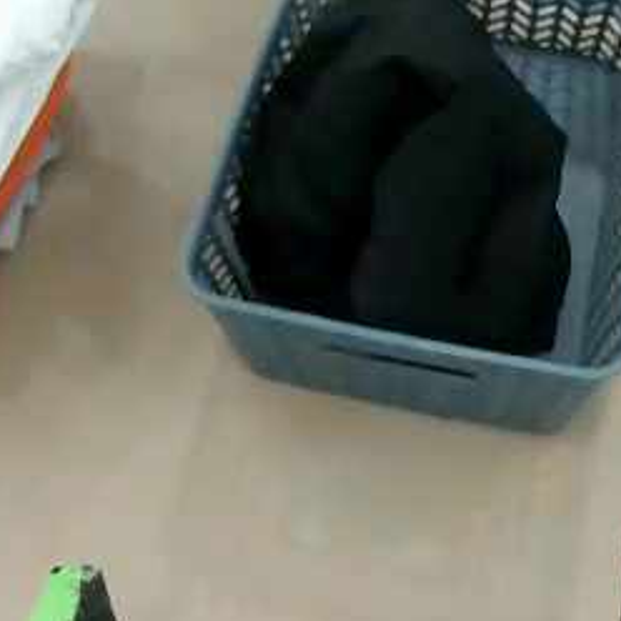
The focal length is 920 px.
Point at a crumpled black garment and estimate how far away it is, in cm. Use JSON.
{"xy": [411, 191], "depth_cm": 41.8}
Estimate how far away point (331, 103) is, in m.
0.431
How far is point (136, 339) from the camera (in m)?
0.550
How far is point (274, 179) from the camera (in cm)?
45.5
